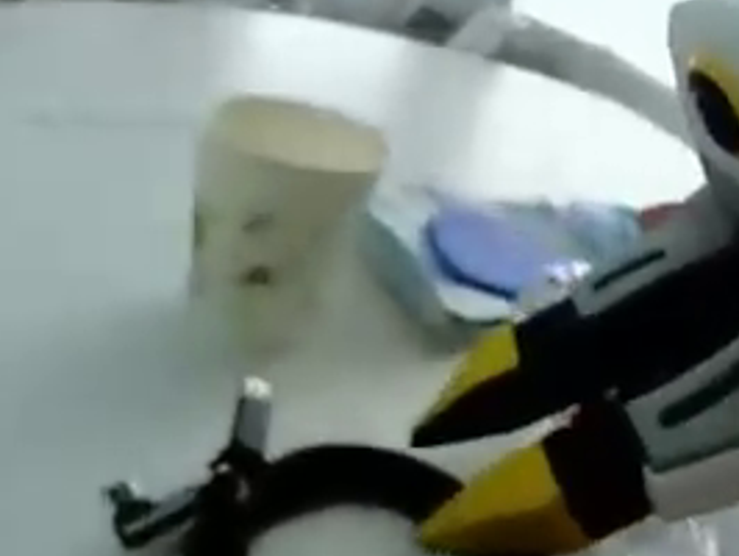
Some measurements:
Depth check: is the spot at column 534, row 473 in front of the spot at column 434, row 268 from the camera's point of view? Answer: yes
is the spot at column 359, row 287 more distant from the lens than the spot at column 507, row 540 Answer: yes
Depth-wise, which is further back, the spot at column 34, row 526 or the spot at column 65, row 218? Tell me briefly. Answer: The spot at column 65, row 218 is more distant.
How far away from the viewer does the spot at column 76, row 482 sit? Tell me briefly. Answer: It's 14.3 centimetres away.
